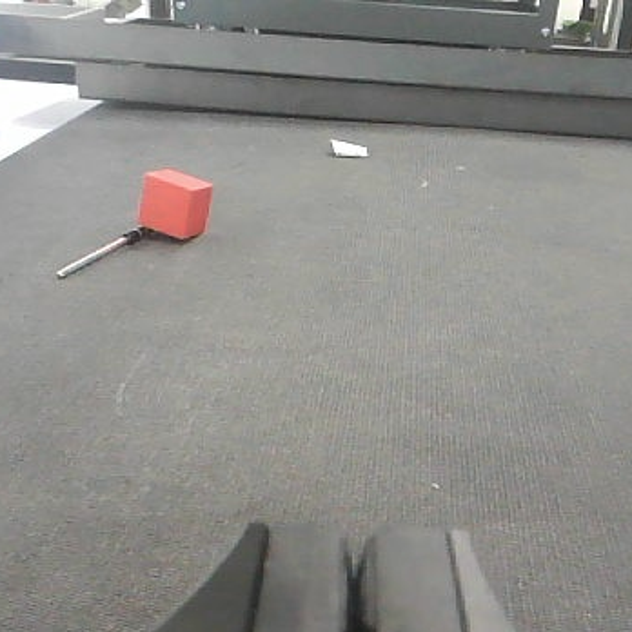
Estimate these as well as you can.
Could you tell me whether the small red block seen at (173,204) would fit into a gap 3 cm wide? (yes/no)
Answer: No.
